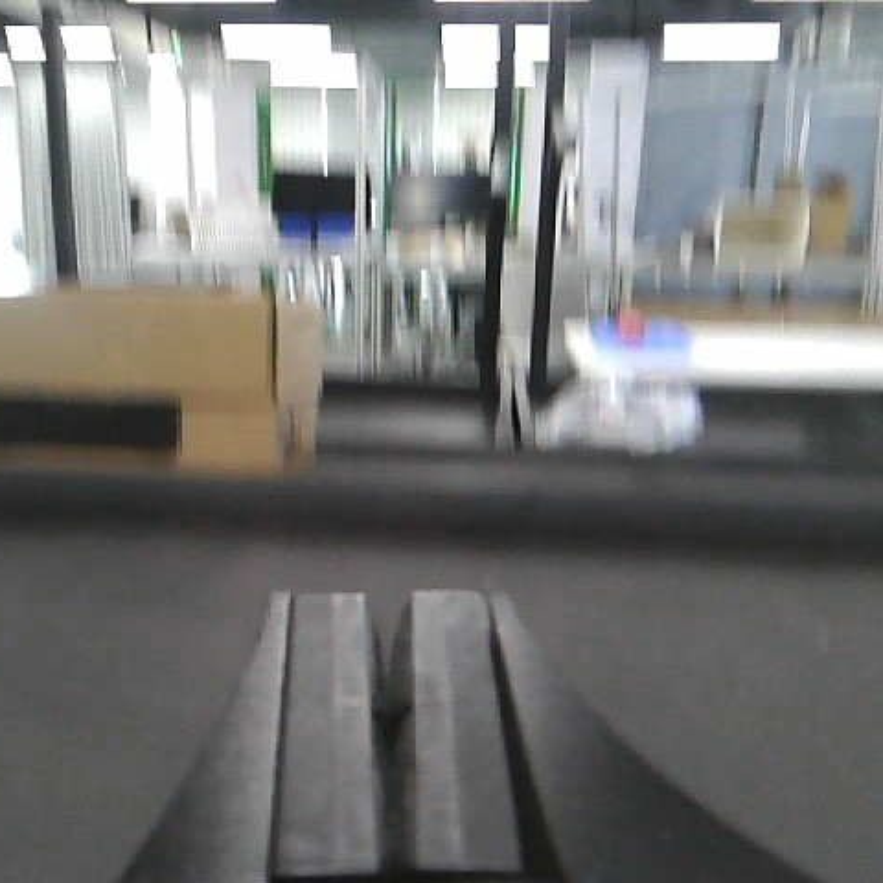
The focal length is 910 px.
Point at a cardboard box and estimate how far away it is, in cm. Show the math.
Position in the image: (179, 378)
Endpoints: (98, 466), (105, 293)
Span in the image = sqrt((105 - 98)^2 + (466 - 293)^2) = 173 px
Physical span ≈ 20.2 cm
Depth = focal length * physical span / span in the image = 910 * 20.2 / 173 = 106.3 cm
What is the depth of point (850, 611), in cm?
86.0
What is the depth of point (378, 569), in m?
0.94
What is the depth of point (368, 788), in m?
0.08
